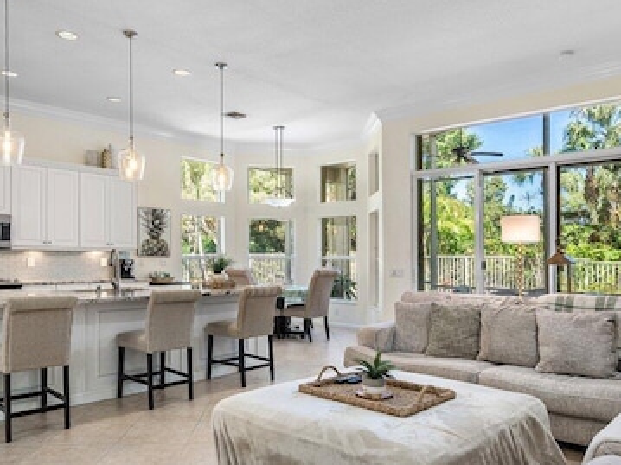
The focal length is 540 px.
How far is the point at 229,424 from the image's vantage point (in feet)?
8.96

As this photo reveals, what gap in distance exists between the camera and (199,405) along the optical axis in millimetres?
4325

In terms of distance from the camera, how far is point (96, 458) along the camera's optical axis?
322cm

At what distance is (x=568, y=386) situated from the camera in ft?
10.7

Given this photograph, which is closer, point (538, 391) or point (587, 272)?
point (538, 391)

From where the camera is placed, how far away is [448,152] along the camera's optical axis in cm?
651

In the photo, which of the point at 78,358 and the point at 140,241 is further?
the point at 140,241

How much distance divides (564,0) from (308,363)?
418 cm

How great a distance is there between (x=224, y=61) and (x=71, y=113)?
3.01 m

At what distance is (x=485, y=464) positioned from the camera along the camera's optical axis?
2.25m

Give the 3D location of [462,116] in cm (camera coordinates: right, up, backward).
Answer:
(180, 136, -626)

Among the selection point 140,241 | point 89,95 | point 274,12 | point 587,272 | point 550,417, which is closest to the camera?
point 550,417

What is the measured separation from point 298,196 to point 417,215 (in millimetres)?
3216

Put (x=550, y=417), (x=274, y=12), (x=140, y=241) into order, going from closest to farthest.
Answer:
(x=550, y=417) → (x=274, y=12) → (x=140, y=241)

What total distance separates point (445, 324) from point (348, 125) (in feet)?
14.5

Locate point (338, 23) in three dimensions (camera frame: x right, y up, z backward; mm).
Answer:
(233, 1711, -4407)

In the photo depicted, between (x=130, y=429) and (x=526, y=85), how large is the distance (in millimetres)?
5013

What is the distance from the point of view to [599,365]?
338cm

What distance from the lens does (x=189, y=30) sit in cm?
457

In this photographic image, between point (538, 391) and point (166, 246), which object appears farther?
point (166, 246)

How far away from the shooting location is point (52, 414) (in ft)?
13.4

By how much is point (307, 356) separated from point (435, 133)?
317 centimetres

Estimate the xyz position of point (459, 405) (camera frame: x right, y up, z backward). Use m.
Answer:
(0.74, -0.85, -2.60)
